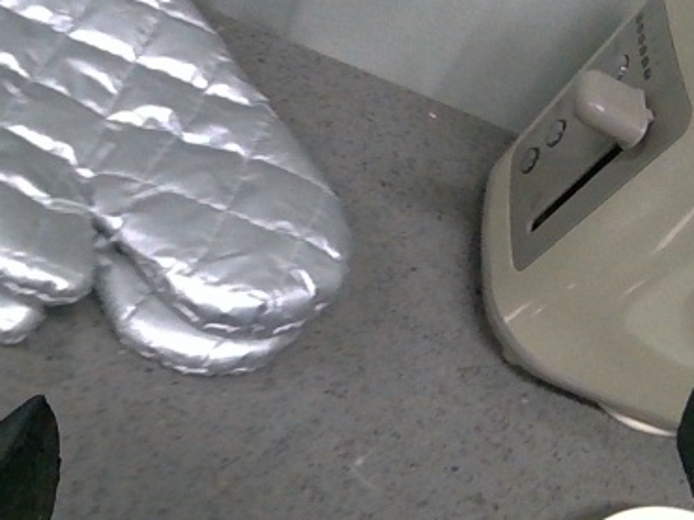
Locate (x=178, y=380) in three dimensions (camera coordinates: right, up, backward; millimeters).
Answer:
(-71, -51, -310)

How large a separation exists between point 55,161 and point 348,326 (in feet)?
0.506

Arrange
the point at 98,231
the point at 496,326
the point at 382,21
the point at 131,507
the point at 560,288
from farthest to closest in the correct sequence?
the point at 382,21 > the point at 496,326 > the point at 560,288 > the point at 98,231 > the point at 131,507

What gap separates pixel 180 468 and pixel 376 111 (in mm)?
261

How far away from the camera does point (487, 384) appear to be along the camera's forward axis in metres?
0.378

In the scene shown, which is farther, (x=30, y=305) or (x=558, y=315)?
(x=558, y=315)

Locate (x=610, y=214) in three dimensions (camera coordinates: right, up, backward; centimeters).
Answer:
(10.5, 1.8, -30.6)

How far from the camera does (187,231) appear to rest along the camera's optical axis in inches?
11.88

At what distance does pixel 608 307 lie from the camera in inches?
12.81

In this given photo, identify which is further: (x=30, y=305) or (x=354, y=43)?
(x=354, y=43)

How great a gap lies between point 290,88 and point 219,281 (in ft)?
0.620

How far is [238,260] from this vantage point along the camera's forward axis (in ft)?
0.980

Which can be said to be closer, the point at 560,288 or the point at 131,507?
the point at 131,507

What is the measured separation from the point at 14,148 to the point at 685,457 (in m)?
0.275

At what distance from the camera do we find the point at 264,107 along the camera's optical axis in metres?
0.365

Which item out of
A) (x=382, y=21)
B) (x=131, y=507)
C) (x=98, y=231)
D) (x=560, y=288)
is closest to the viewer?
(x=131, y=507)

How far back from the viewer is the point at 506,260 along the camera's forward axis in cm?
37.1

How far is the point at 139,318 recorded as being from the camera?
0.299 metres

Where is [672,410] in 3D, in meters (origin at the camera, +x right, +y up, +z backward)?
(0.157, -0.073, -0.370)

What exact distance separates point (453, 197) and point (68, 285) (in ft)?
0.826

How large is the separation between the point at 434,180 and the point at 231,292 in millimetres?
196

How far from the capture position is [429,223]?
42.7 centimetres

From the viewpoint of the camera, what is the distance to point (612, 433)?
0.395 metres
